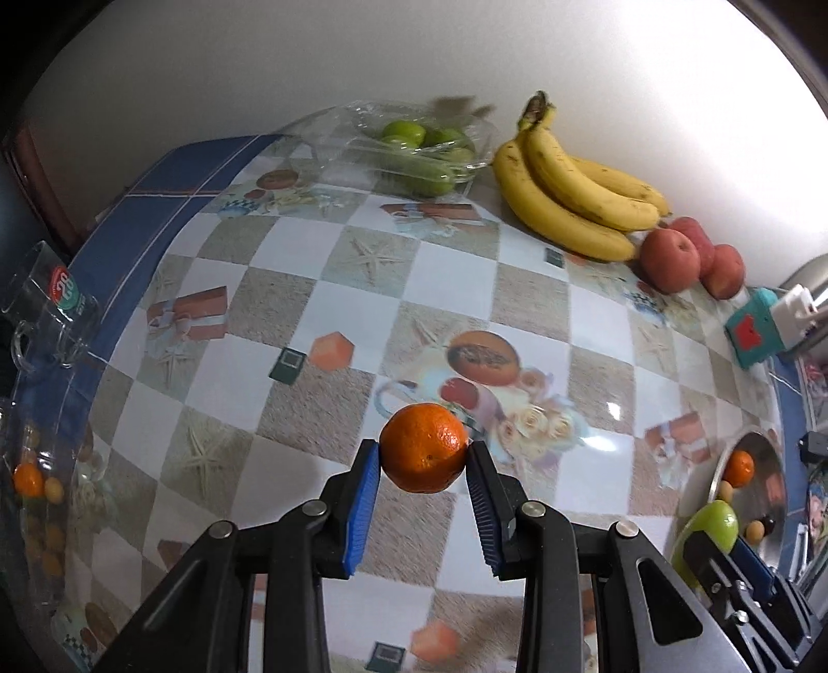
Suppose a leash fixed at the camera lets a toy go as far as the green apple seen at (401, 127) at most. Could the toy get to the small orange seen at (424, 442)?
Yes.
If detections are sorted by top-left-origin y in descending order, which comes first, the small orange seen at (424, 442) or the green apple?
The small orange.
